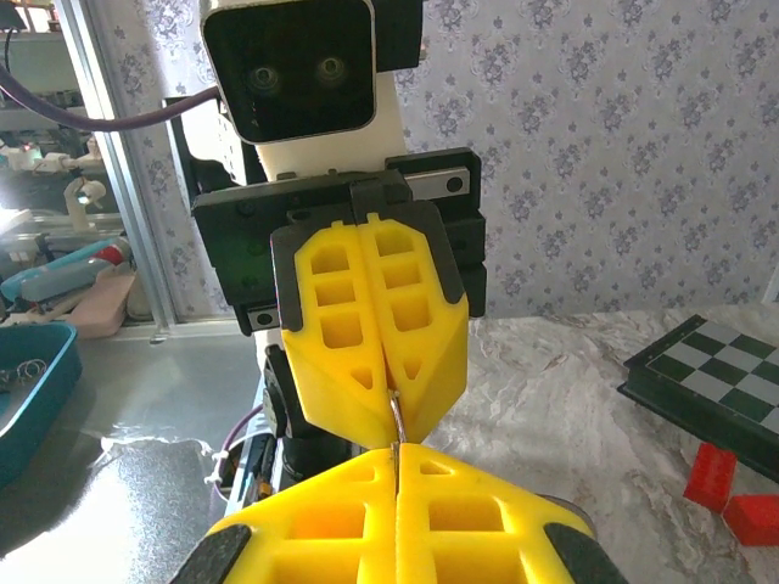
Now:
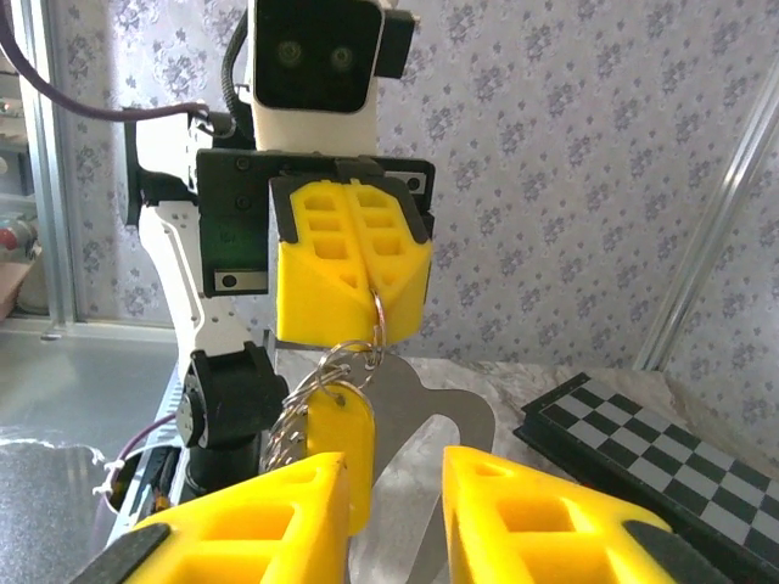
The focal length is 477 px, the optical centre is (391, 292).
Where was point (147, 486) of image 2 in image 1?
[250, 474]
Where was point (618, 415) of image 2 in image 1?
[745, 360]
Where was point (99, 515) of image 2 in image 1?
[212, 503]
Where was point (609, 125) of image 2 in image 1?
[703, 20]
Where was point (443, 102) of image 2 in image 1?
[496, 39]
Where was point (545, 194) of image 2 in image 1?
[630, 118]
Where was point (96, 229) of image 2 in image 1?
[178, 235]
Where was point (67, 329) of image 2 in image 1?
[170, 331]
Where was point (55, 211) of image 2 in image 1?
[139, 224]
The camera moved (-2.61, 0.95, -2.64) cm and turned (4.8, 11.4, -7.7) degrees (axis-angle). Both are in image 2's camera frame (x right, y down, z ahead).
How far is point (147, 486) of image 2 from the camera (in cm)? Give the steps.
Same point in image 1: (250, 474)
Lens distortion: small
Corrected for the turn = (250, 474) rotated by (-4.8, -11.4, 7.7) degrees = (101, 510)
Parallax in x = 101 - 147 = -46 px
Pixels from centre = 101 - 391 = -290 px
Depth = (focal length · move right - pixels from centre · move ahead) / parallax = (477 · (-2.61) - (-290) · (-2.64)) / (-46) = (-1244.97 - 765.6) / (-46) = -2010.57 / (-46) = 43.7 cm
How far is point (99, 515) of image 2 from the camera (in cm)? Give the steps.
Same point in image 1: (212, 503)
Lens distortion: small
Corrected for the turn = (212, 503) rotated by (-4.8, -11.4, 7.7) degrees = (47, 543)
Parallax in x = 47 - 99 = -52 px
Pixels from centre = 47 - 391 = -344 px
Depth = (focal length · move right - pixels from centre · move ahead) / parallax = (477 · (-2.61) - (-344) · (-2.64)) / (-52) = (-1244.97 - 908.16) / (-52) = -2153.13 / (-52) = 41.4 cm
